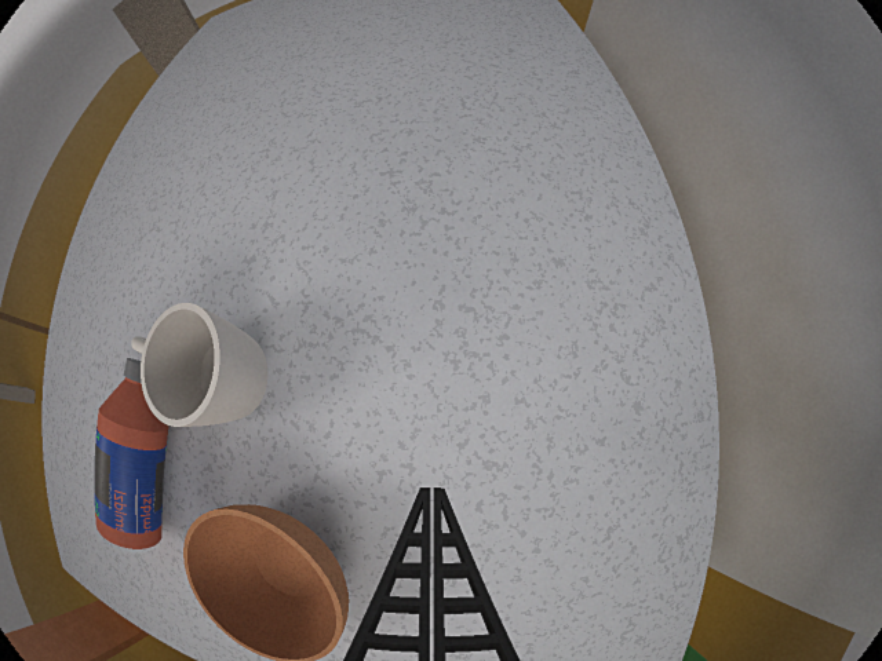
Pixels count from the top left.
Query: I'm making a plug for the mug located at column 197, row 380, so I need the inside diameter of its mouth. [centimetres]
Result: 6.6
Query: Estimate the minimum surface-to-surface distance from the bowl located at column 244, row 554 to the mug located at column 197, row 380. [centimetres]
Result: 5.1
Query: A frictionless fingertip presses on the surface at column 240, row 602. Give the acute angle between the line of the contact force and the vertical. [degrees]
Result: 64
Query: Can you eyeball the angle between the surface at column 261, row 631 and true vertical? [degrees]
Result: 13
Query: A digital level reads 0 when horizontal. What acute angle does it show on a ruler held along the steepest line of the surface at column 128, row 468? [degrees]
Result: 52
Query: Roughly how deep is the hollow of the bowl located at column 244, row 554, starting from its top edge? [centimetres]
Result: 5.0
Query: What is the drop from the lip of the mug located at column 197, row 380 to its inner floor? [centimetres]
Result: 5.7
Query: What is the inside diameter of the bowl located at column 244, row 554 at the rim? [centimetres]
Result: 10.5
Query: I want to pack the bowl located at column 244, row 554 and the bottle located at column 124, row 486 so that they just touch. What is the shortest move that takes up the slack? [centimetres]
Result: 5.7
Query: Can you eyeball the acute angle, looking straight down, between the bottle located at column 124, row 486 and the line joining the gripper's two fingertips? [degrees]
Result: 79
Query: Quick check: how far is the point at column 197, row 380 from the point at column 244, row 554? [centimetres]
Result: 13.4
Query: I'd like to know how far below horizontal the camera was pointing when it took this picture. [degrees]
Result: 77
